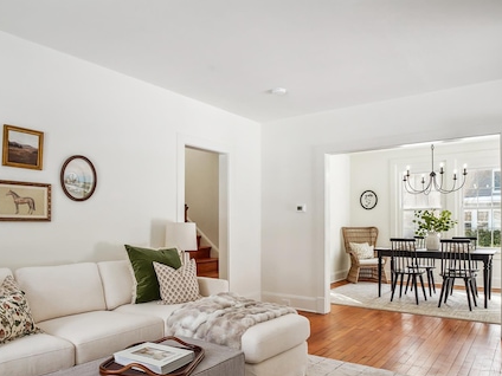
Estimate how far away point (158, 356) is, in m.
1.872
